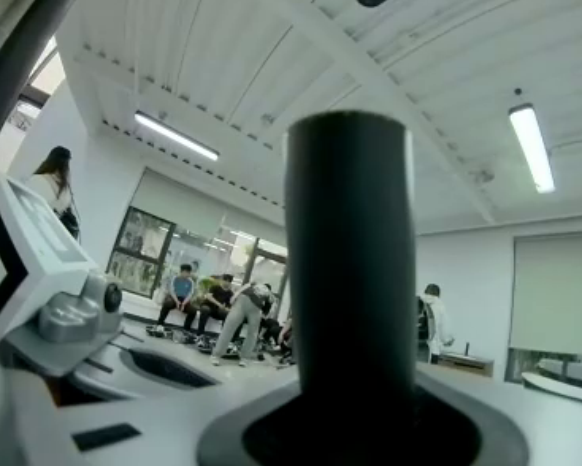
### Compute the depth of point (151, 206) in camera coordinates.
Around 4.55 meters

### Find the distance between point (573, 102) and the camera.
Around 0.88 meters

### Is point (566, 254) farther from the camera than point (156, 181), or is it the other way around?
Point (156, 181)

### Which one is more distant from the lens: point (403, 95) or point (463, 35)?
Point (403, 95)

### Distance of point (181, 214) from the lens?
Around 4.74 meters

